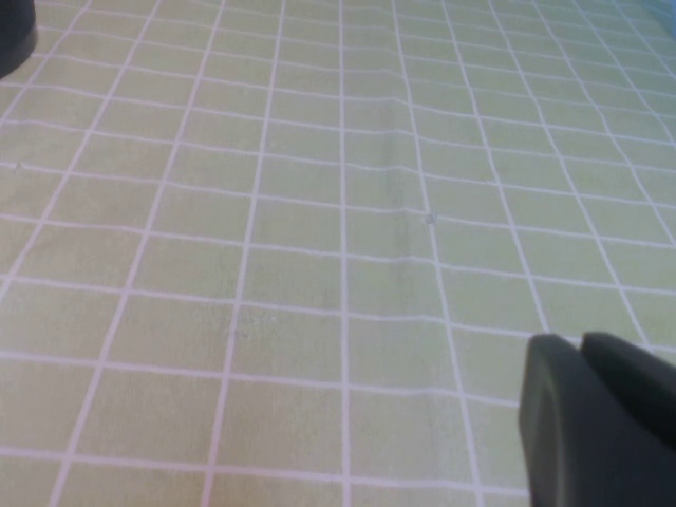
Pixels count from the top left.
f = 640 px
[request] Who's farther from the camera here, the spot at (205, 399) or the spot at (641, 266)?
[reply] I'd go with the spot at (641, 266).
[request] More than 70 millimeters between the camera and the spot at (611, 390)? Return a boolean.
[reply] True
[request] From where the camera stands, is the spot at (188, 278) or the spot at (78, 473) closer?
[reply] Should be the spot at (78, 473).
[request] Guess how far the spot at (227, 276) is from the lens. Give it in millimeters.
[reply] 318 millimeters or so.
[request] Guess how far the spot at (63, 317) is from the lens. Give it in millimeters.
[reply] It's 285 millimeters away.
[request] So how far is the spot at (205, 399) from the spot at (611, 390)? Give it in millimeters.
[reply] About 206 millimeters, straight-line.
